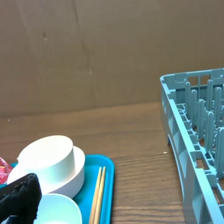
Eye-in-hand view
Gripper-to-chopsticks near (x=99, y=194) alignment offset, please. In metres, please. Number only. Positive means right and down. -0.058, 0.179
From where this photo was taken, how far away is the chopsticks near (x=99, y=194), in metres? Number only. 0.316
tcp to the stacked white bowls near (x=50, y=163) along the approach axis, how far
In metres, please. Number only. 0.146
